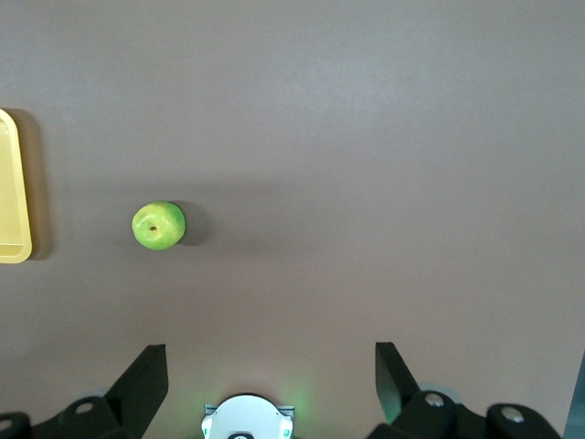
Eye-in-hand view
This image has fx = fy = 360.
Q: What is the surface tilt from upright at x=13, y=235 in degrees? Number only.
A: 89
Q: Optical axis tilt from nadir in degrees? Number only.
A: 15
